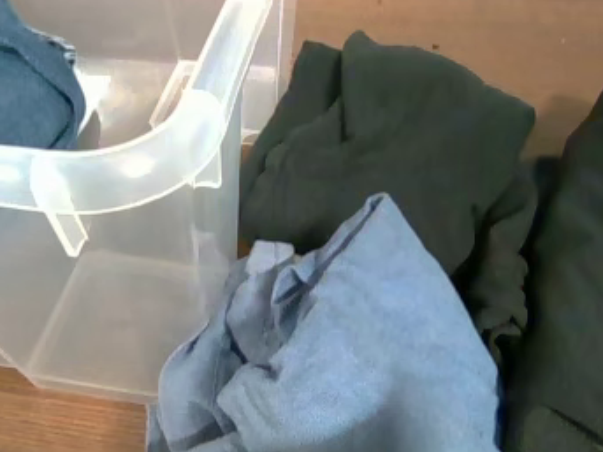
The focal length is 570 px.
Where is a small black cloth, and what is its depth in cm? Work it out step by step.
Location: (394, 125)
Opposite edges: (273, 116), (527, 232)
Size in pixels = sqrt((527 - 273)^2 + (232 - 116)^2) = 279 px
Physical size ≈ 13.5 cm
Distance = focal length * physical size / size in pixels = 570 * 13.5 / 279 = 27.6 cm
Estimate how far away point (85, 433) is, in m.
0.230
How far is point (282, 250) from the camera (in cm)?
23.1
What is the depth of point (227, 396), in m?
0.165
